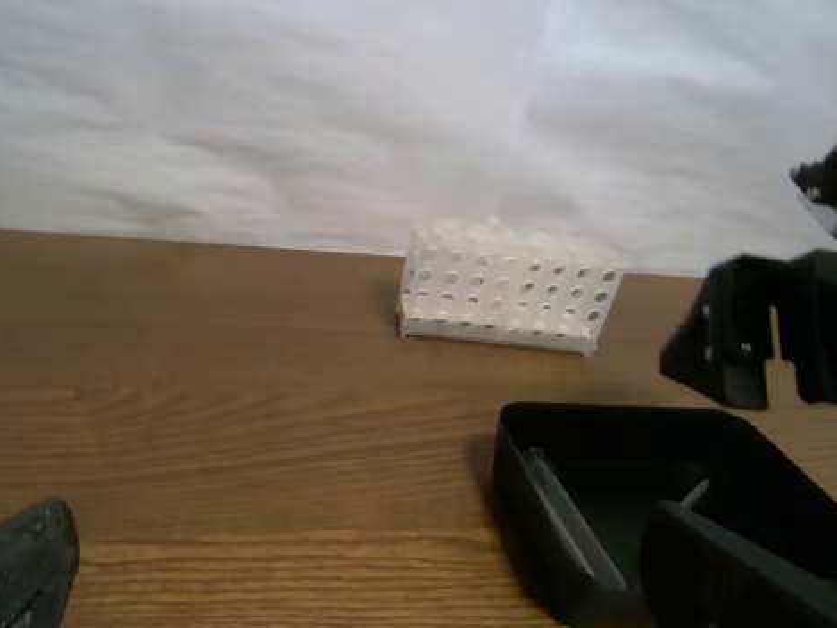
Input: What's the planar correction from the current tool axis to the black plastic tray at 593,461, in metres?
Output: right by 0.146 / down by 0.183
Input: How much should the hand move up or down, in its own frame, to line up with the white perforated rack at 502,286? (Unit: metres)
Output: down by 0.117
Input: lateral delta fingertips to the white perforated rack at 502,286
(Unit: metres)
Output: right by 0.101
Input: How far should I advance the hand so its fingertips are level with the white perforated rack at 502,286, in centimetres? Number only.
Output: 38.7
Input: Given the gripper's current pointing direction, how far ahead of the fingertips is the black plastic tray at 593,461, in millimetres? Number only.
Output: 245
